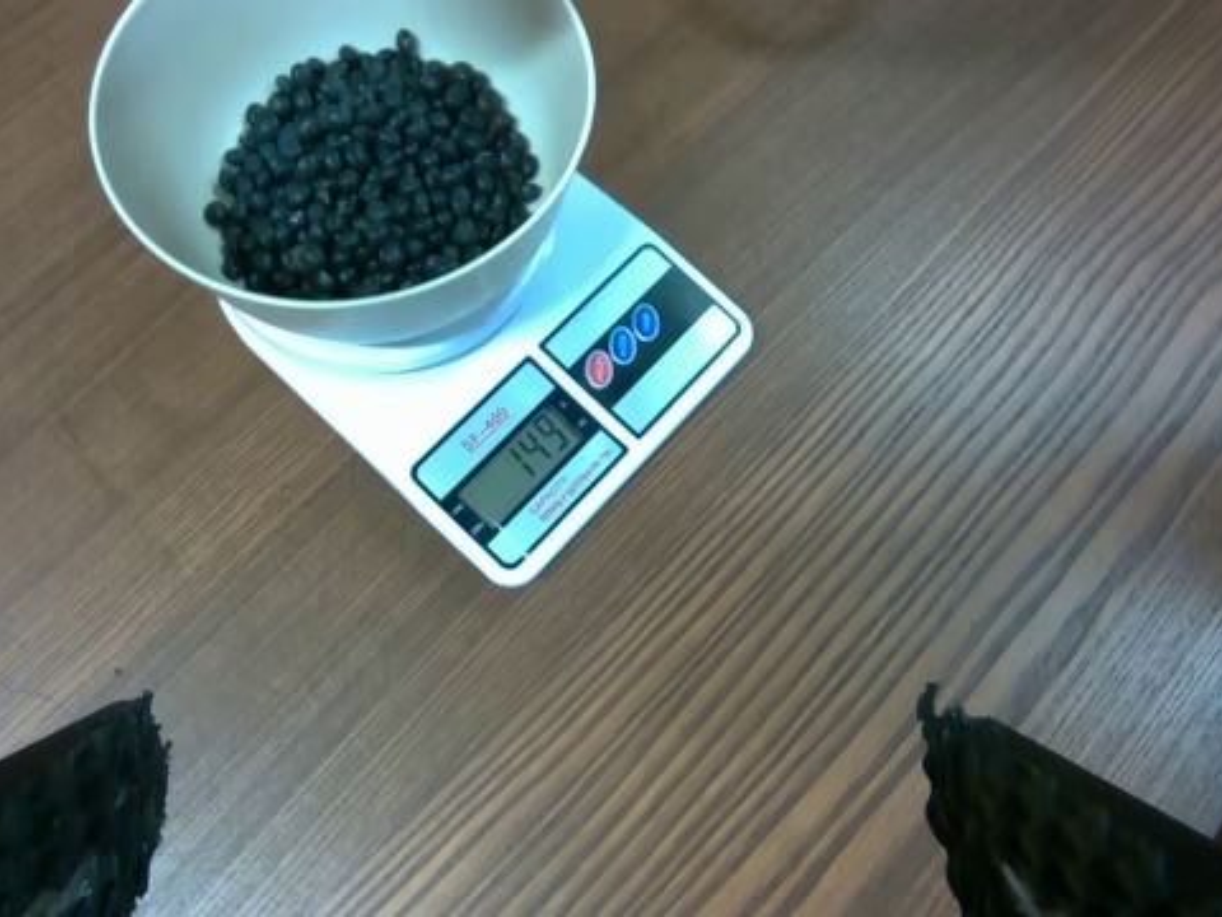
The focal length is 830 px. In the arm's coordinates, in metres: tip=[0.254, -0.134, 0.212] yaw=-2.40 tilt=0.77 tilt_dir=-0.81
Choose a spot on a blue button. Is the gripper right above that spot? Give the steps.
Blue button: at (630, 342)
Going straight down, the gripper lands at: (570, 737)
Offset right in the image ≈ 0.023 m
Offset up in the image ≈ 0.152 m
Image right, in the arm's axes = (cos(yaw), sin(yaw)) = (cos(-2.40), sin(-2.40)) = (-0.737, -0.675)
Image up, in the arm's axes = (-sin(yaw), cos(yaw)) = (0.675, -0.737)
Move = offset right · image right + offset up · image up = 0.023 · (-0.737, -0.675) + 0.152 · (0.675, -0.737) = (0.086, -0.128) m
Goal = tip + move = (0.254, -0.134) + (0.086, -0.128) = (0.340, -0.262) m
Length of the move = √(0.086² + (-0.128)²) = 0.154 m
Lined up (within 0.02 m)? 0.154 ≥ 0.02, so no
